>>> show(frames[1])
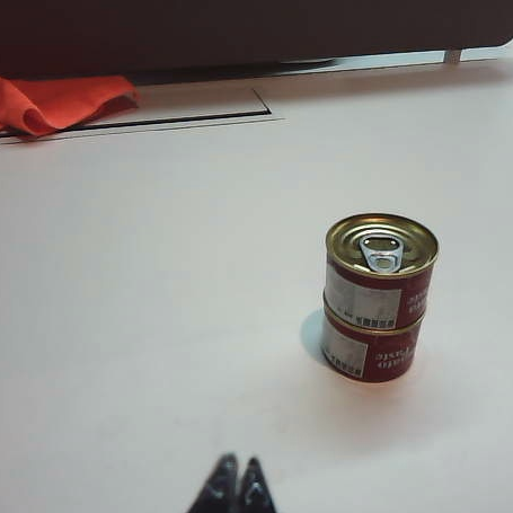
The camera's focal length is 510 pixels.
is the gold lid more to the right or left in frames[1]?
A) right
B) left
A)
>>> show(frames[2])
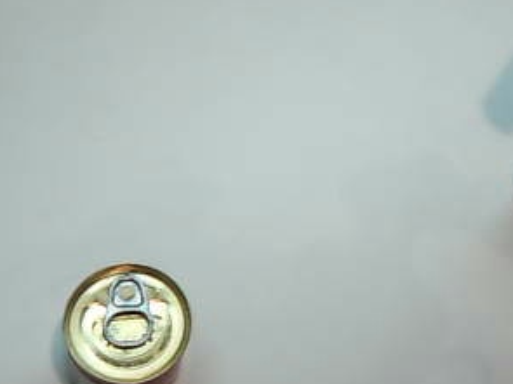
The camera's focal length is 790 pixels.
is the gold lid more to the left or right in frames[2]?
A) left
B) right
A)
